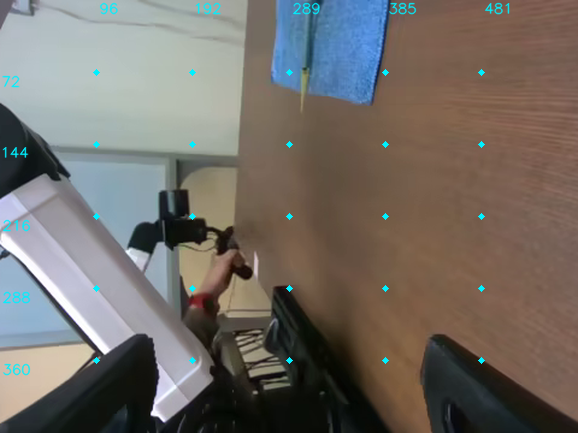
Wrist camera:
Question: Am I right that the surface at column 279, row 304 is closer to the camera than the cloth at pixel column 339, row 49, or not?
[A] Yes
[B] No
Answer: B

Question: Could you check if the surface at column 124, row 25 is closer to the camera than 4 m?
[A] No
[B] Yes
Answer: B

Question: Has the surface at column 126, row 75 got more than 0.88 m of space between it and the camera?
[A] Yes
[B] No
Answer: A

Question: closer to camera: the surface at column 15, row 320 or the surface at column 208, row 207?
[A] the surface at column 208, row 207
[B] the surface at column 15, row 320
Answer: B

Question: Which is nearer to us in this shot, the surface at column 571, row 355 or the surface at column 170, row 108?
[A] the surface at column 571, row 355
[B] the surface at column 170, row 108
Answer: A

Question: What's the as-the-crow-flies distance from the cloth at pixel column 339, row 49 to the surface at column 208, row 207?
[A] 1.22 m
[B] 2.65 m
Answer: A

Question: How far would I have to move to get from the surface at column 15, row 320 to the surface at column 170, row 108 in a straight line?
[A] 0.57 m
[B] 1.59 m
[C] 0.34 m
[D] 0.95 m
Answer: D

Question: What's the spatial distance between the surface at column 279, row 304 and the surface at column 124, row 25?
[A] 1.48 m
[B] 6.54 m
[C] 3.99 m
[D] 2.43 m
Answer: A

